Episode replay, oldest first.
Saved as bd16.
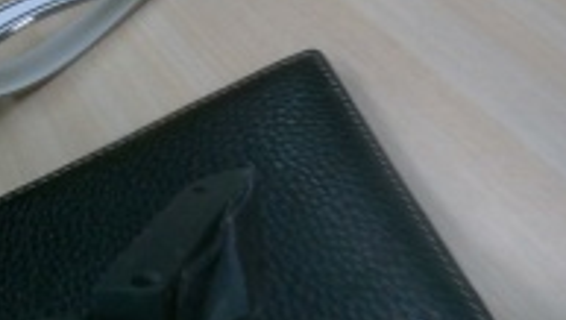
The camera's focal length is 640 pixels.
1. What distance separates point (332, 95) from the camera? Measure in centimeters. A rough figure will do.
16 centimetres
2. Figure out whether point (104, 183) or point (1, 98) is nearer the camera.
point (104, 183)
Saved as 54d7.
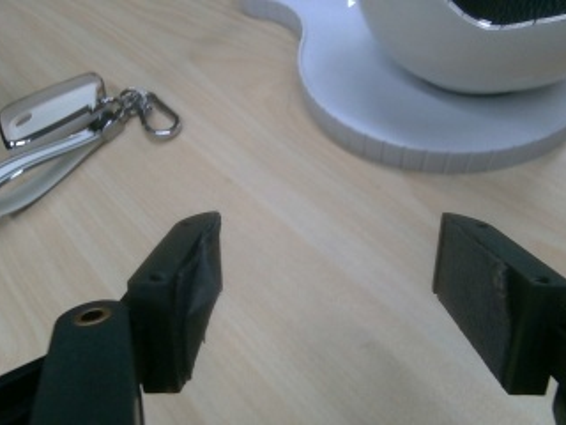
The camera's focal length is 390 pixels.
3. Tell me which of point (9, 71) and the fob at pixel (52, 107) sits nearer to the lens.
the fob at pixel (52, 107)
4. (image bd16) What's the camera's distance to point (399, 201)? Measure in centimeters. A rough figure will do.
14 centimetres
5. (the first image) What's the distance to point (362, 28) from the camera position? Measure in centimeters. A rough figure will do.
19 centimetres
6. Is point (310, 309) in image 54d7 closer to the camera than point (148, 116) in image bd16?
yes
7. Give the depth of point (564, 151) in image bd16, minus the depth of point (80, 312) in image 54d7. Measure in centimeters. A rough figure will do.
8 centimetres
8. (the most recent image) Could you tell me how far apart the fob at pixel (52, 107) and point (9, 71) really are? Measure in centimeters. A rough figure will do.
9 centimetres
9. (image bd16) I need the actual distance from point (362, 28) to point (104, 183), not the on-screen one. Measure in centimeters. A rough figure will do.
8 centimetres
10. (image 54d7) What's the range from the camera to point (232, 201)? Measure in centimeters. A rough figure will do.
20 centimetres
